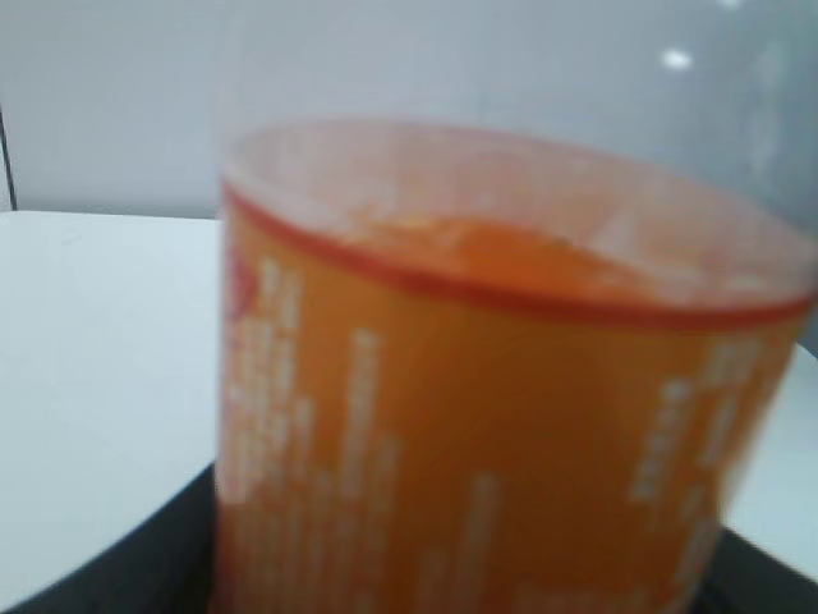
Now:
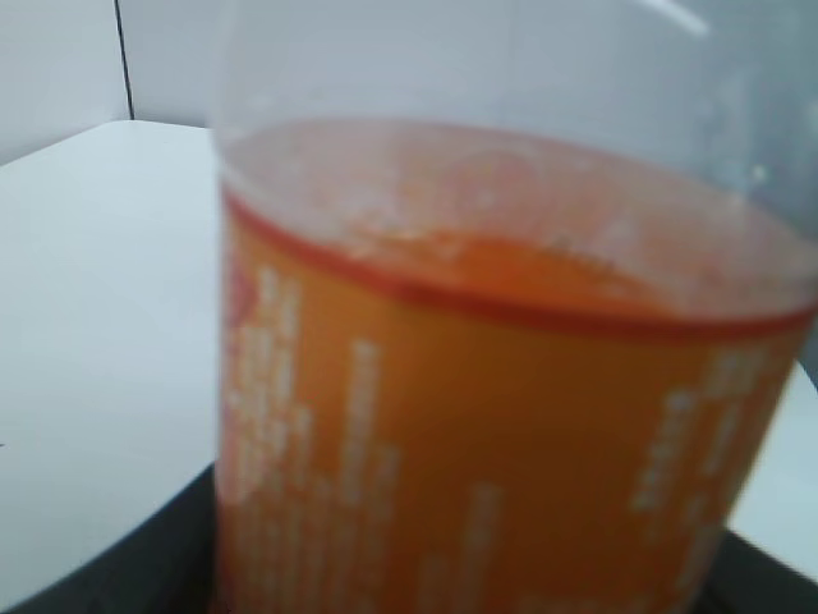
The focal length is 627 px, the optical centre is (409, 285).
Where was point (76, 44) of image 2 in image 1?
out of view
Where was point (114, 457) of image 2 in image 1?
out of view
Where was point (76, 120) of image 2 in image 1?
out of view
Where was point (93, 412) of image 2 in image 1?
out of view
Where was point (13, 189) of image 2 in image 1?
out of view
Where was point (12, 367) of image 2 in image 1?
out of view
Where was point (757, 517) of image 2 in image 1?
out of view
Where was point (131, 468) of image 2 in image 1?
out of view
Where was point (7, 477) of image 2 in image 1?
out of view
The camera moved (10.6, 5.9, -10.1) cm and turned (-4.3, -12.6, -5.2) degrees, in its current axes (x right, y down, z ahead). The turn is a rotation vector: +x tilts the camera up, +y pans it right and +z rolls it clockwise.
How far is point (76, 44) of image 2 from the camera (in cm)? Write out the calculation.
Match in image 1: out of view, so can't triangulate
Depth by eye ≈ 60.8 cm
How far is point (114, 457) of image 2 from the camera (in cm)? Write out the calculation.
Match in image 1: out of view, so can't triangulate
Depth by eye ≈ 27.1 cm
